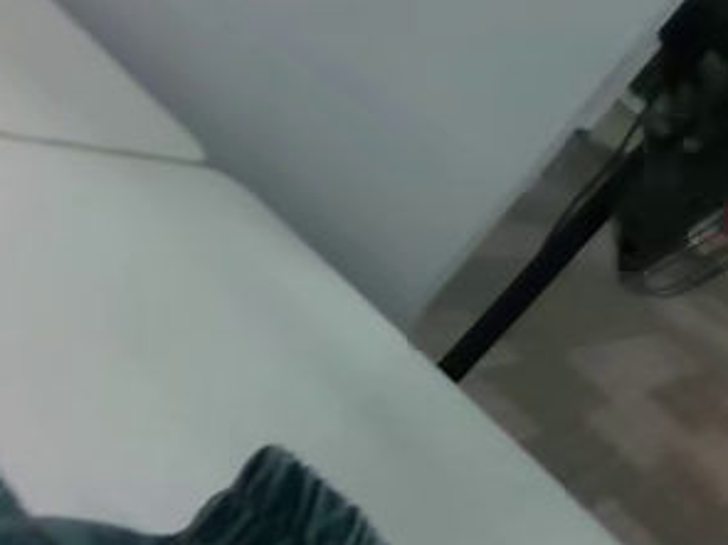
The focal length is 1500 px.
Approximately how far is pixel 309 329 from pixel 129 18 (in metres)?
0.309

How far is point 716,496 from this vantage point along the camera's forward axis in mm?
4146

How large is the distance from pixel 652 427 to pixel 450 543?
145.64 inches

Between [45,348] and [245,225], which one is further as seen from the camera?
[245,225]

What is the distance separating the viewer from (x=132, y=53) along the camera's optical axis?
97.6cm

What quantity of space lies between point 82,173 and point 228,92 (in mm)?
240

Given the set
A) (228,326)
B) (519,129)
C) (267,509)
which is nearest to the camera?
(267,509)

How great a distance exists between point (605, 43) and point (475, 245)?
0.144 meters

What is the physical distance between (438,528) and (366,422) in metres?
0.073

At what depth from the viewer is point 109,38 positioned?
980mm

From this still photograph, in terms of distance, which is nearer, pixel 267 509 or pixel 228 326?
pixel 267 509

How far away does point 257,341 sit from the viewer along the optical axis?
701 millimetres

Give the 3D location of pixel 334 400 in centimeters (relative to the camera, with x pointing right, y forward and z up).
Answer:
(-1.4, 70.8, -6.1)

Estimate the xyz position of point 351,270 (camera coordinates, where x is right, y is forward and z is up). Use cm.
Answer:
(-0.8, 94.2, 0.2)

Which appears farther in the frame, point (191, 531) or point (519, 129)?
point (519, 129)

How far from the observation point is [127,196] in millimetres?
747

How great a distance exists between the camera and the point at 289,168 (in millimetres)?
949

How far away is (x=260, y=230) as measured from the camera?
0.851 m

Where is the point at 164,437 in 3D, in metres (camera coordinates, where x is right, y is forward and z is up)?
(-0.074, 0.557, -0.061)

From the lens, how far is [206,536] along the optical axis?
425 mm

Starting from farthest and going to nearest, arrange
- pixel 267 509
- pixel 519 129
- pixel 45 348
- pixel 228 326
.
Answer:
1. pixel 519 129
2. pixel 228 326
3. pixel 45 348
4. pixel 267 509

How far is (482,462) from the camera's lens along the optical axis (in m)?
0.778

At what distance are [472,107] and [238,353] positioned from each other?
302 millimetres
